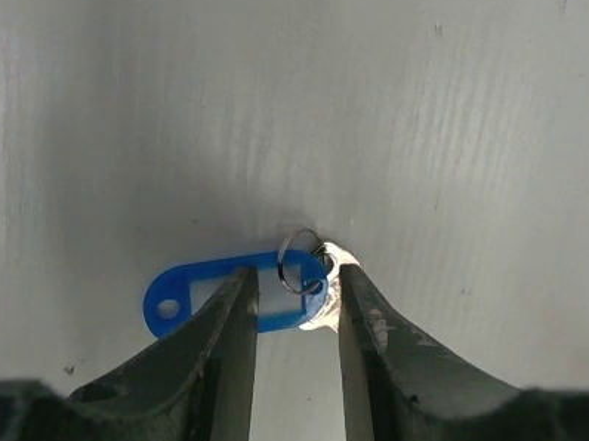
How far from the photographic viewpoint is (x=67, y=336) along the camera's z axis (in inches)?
5.49

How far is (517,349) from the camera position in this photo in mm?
198

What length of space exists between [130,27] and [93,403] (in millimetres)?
85

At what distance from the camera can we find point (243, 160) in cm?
14.2

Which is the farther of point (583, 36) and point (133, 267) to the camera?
point (583, 36)

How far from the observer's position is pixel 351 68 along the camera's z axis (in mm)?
145

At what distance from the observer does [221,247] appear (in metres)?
0.147

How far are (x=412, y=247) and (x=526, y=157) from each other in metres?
0.046

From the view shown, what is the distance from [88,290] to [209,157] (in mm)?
43

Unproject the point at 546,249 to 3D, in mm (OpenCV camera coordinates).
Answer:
(83, 9, 189)

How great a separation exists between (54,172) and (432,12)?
0.334 ft

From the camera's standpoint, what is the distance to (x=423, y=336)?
3.79 inches

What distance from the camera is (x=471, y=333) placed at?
0.188m

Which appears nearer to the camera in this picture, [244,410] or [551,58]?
[244,410]

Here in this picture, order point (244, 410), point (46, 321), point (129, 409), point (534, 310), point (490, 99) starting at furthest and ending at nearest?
1. point (534, 310)
2. point (490, 99)
3. point (46, 321)
4. point (244, 410)
5. point (129, 409)

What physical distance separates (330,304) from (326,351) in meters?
0.016

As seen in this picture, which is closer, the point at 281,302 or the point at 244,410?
the point at 244,410

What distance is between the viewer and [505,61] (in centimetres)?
16.2

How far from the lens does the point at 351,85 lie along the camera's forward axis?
0.482 feet

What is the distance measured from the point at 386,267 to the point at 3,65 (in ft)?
0.359

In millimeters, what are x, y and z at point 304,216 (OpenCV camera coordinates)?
(3, -1, 153)

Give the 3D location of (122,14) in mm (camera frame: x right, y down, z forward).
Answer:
(-37, -44, 123)

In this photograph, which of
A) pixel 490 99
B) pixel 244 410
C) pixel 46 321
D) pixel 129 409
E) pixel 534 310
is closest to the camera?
pixel 129 409
